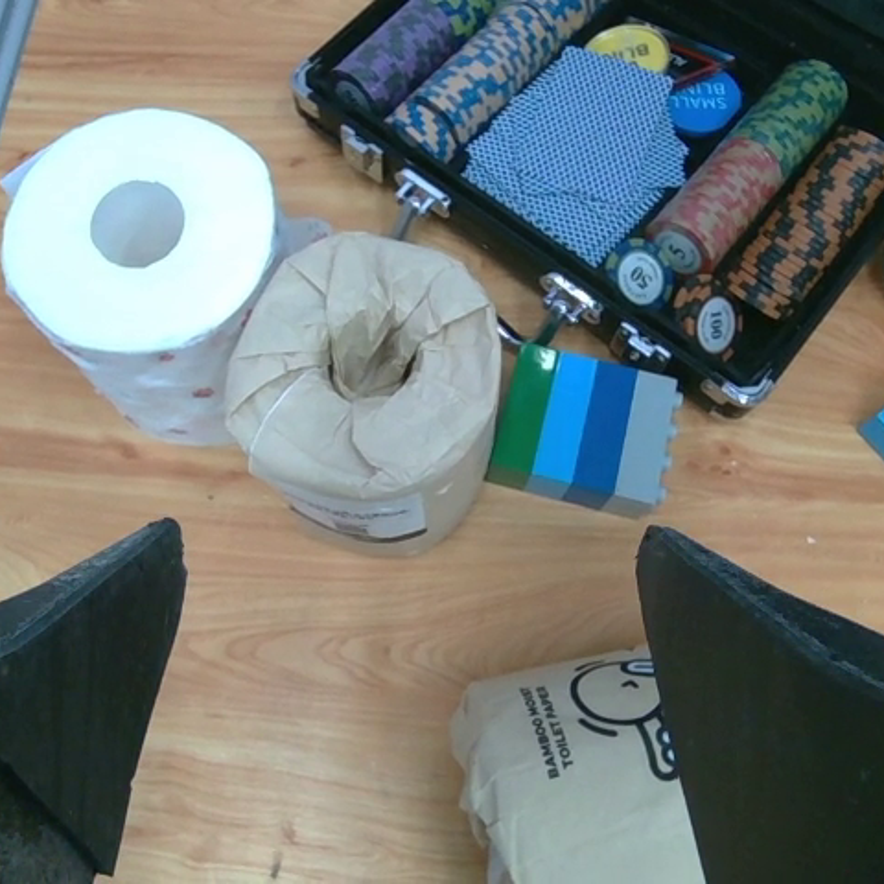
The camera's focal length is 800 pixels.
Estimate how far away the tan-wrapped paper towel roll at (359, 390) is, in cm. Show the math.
Physical size ≈ 9.7 cm
Opposite edges: (230, 362), (494, 421)
Size in pixels = √((494 - 230)² + (421 - 362)²) = 271 px
Distance from the camera = focal length × physical size / size in pixels = 800 × 9.7 / 271 = 28.6 cm
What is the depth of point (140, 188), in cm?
31.6
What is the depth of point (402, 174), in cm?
40.9
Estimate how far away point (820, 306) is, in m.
0.39
